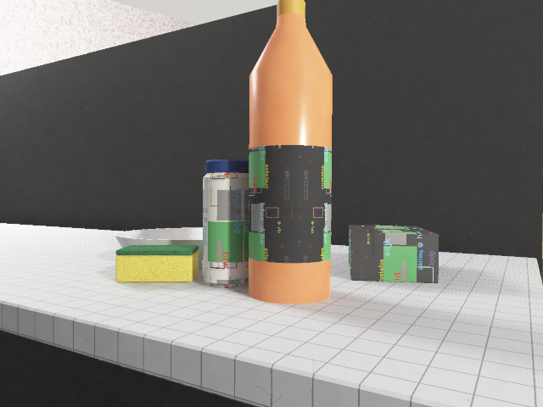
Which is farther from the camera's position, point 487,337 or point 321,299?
point 321,299

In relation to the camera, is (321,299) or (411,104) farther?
(411,104)

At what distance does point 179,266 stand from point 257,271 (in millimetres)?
128

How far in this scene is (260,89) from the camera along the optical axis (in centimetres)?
42.8

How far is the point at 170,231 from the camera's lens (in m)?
0.802

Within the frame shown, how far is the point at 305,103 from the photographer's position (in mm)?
417

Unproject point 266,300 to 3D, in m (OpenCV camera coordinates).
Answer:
(-0.005, 0.096, 0.425)

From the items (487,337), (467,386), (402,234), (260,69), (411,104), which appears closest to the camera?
(467,386)

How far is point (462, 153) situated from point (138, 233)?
65.3 cm

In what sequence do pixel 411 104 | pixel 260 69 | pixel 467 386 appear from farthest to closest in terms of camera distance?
1. pixel 411 104
2. pixel 260 69
3. pixel 467 386

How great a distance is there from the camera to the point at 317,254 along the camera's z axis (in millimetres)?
426

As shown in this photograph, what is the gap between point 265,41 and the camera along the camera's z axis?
1105 mm

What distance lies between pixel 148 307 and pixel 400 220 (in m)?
0.668

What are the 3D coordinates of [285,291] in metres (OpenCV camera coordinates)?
(0.014, 0.086, 0.418)

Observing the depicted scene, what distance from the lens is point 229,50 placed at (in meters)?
1.164

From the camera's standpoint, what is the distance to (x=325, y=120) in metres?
0.431

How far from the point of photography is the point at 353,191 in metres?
0.990

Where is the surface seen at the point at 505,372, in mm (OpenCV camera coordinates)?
(140, 101, 256)

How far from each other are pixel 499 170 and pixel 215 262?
0.634m

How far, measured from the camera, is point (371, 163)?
96.8 cm

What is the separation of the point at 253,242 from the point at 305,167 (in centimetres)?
9.4

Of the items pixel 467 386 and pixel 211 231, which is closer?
pixel 467 386

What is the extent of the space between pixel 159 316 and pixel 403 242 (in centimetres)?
30.7
